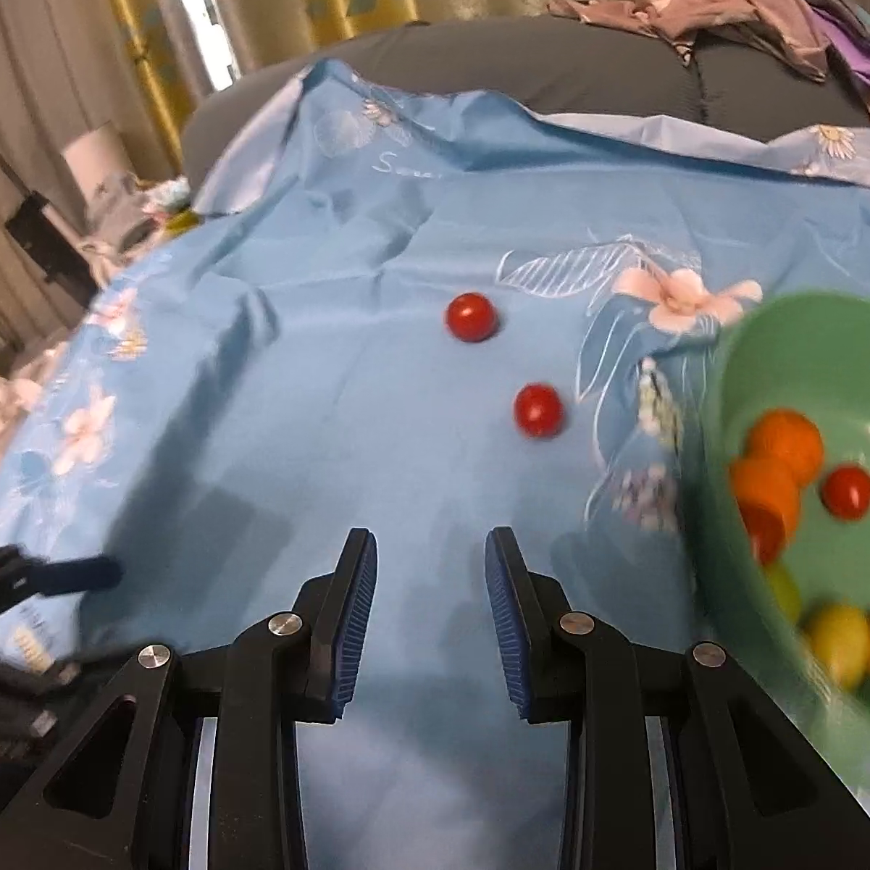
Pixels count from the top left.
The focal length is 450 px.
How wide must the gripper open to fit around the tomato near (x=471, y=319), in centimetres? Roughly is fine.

About 3 cm

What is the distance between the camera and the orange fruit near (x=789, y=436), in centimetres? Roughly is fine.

About 16 cm

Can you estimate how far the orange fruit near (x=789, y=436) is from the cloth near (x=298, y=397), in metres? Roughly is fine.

About 0.28 m

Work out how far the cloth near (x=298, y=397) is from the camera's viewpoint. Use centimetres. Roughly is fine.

About 28 cm

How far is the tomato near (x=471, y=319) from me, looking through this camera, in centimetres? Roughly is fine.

About 27 cm

